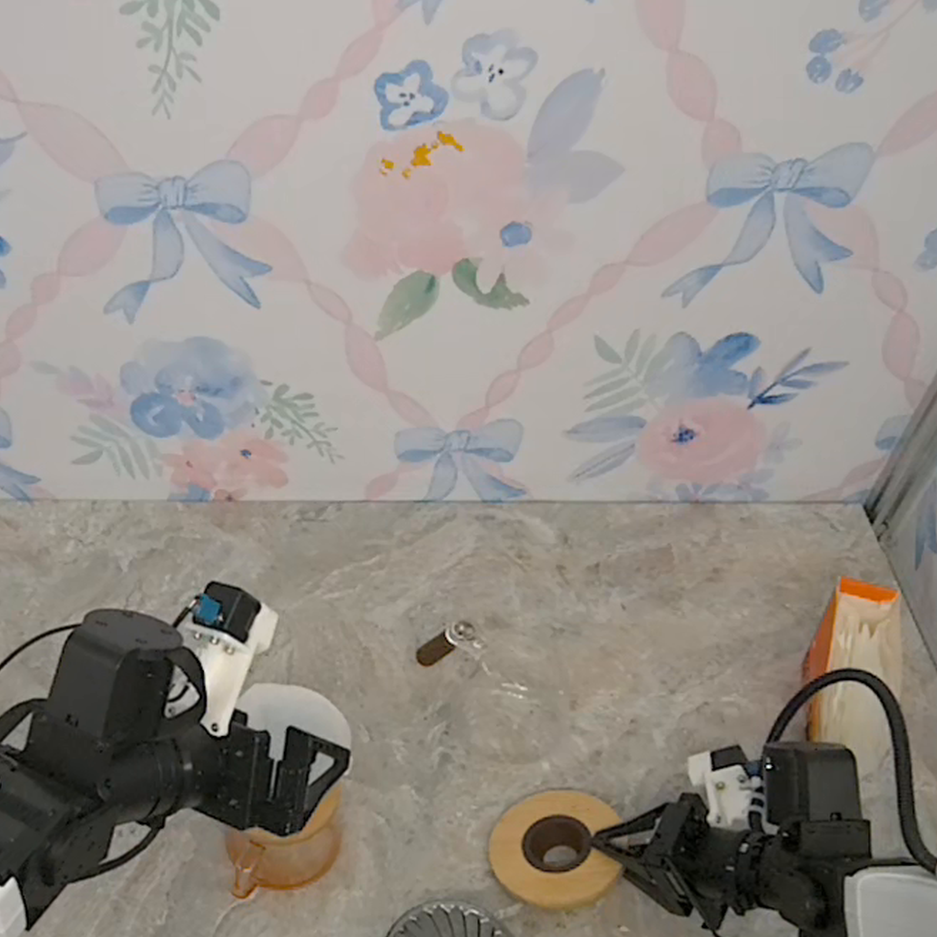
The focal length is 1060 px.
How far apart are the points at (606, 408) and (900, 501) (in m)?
0.372
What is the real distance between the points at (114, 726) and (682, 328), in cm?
78.8
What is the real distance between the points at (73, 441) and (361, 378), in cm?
33.1
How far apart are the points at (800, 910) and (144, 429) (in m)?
0.806
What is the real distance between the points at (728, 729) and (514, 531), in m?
0.324
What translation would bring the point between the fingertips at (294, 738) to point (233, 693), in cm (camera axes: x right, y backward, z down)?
-3.7, 9.3, -3.8
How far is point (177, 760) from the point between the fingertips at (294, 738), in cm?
14.2
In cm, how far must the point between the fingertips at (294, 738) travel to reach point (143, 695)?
20.1
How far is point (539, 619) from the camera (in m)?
1.137
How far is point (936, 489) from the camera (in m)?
1.184
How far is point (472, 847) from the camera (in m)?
0.966
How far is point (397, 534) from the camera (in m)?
1.215
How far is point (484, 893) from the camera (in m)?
0.939
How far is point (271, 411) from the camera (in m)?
1.172
